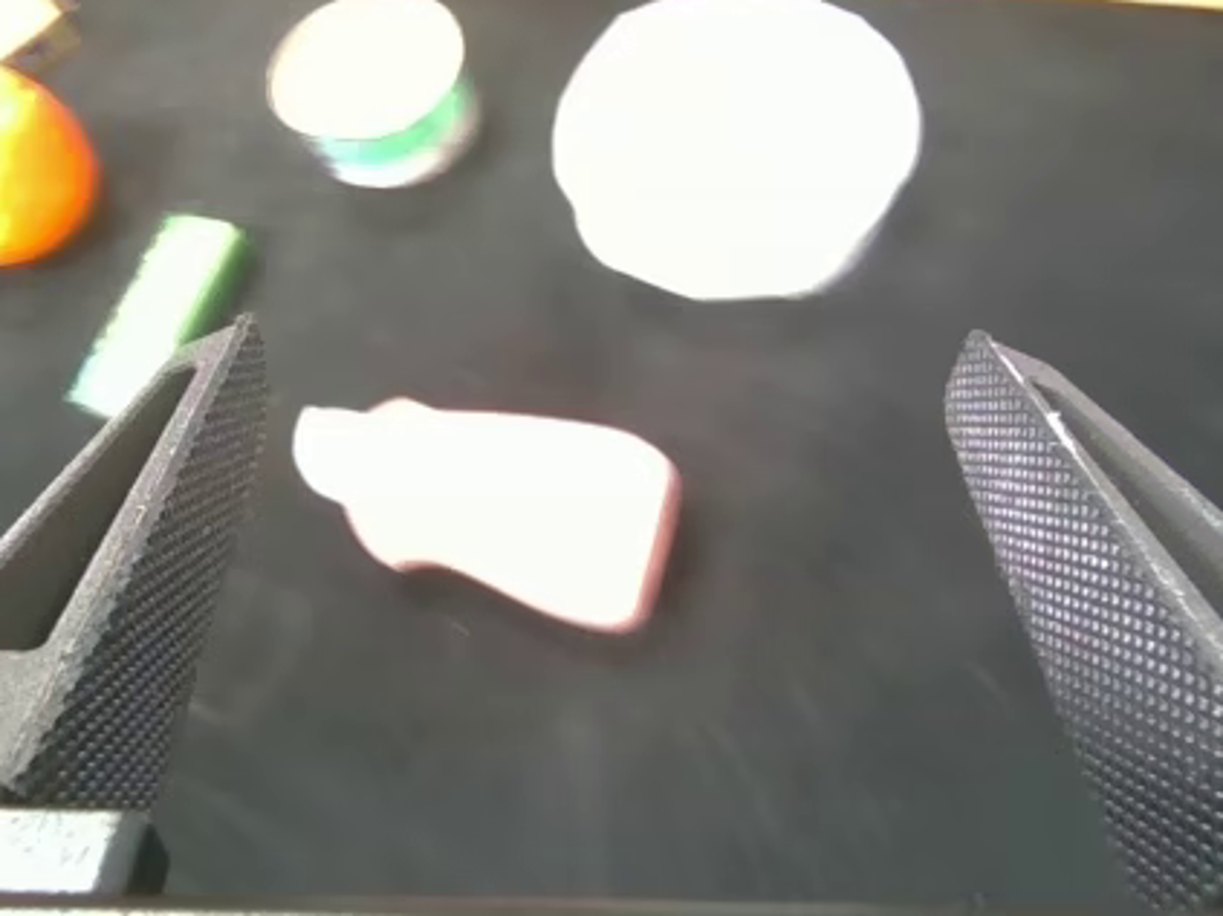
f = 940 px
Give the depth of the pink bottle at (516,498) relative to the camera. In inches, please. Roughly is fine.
11 in from the camera.
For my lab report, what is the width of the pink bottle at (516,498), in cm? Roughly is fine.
Probably around 5 cm.
